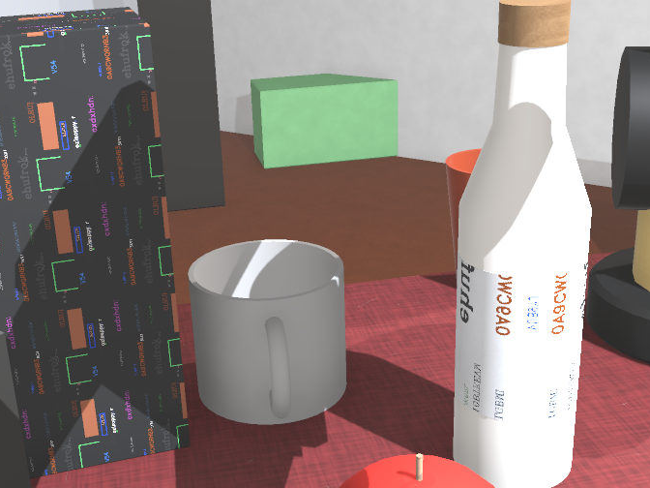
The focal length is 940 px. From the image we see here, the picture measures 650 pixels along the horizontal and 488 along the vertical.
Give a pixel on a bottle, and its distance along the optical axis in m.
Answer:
[522,265], 0.419 m

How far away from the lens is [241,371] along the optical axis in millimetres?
515

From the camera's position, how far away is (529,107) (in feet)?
1.335

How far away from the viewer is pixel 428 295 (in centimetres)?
67.7

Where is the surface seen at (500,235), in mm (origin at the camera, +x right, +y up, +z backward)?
(78, 4, -417)

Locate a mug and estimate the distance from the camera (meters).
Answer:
(257, 321), 0.501 meters

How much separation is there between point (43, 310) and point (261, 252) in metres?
0.162

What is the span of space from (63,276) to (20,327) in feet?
0.108

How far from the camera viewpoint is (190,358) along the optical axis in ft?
1.965

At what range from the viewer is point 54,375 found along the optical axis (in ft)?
1.531

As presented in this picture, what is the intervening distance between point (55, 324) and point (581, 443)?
27.9 centimetres

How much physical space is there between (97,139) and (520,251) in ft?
0.655

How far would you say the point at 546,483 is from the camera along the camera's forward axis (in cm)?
46.3

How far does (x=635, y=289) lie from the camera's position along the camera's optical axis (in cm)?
59.5

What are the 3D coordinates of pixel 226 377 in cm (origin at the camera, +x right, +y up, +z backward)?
(-5.5, -7.4, -52.1)

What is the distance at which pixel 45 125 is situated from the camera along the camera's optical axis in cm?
42.4
